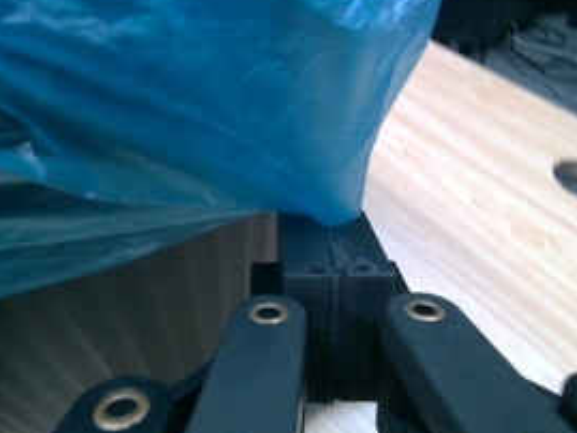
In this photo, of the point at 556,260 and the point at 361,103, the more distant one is the point at 556,260.
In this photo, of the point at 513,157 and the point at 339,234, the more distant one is the point at 513,157.
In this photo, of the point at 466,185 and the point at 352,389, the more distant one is the point at 466,185.
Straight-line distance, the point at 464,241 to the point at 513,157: 121 mm.
